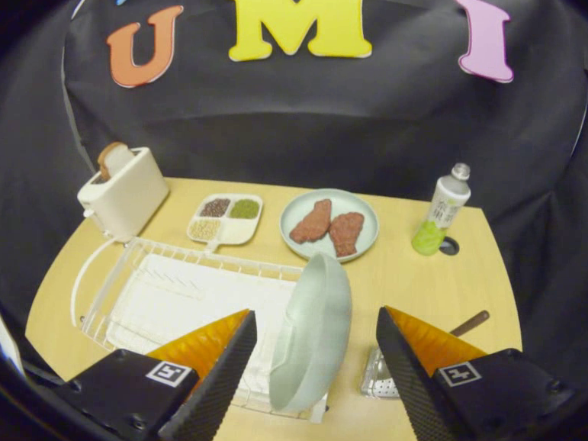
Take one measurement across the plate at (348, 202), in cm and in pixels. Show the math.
Actual span ≈ 20.5 cm
Edges: (280, 220), (378, 229)
Span in the image = √((378 − 280)² + (229 − 220)²) = 98 px
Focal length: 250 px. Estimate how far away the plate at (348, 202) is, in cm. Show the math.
Depth = focal length × actual span ÷ span in the image = 250 × 20.5 ÷ 98 = 52.3 cm
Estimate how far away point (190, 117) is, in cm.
57.6
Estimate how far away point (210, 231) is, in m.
0.479
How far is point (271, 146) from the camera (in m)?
0.639
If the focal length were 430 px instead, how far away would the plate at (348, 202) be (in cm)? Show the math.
Depth = focal length × actual span ÷ span in the image = 430 × 20.5 ÷ 98 = 89.9 cm
